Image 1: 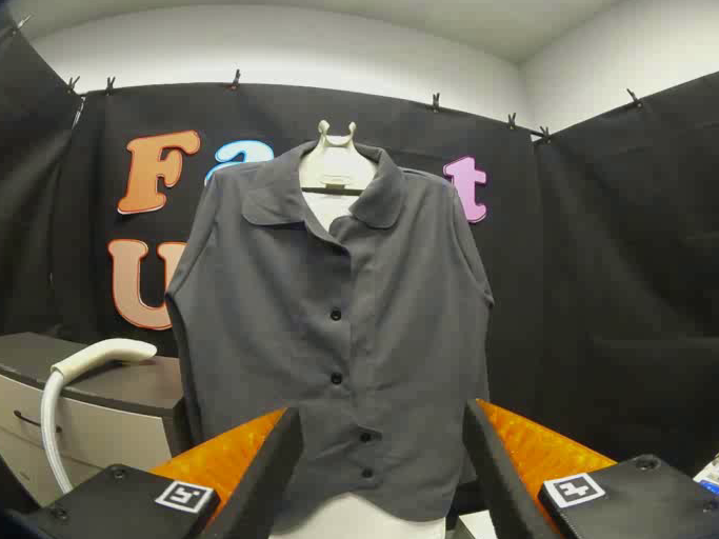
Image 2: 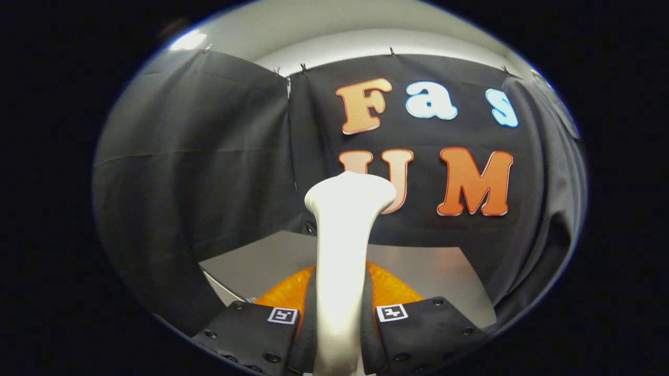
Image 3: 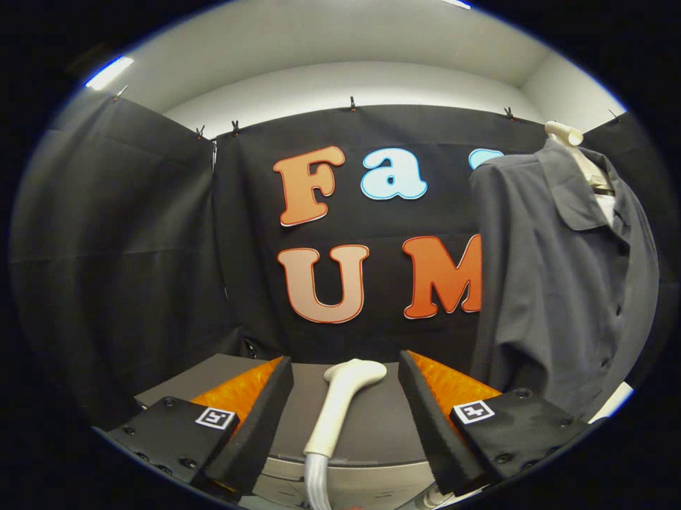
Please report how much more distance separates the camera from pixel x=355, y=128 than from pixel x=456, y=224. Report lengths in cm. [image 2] Approximately 15.3 cm.
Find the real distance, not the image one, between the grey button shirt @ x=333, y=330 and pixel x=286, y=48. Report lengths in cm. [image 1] Approximately 186.6 cm.
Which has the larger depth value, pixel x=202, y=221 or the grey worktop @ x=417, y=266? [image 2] Pixel x=202, y=221.
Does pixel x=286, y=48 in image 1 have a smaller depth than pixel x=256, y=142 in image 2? No.
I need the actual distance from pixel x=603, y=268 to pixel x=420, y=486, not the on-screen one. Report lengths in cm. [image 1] Approximately 105.7 cm.
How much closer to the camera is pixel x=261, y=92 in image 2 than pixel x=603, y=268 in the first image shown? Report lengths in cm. 26.6 cm.
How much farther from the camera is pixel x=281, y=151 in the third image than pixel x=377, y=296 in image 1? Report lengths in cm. 44.8 cm.
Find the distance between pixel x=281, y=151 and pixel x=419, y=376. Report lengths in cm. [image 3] Approximately 106.1 cm.
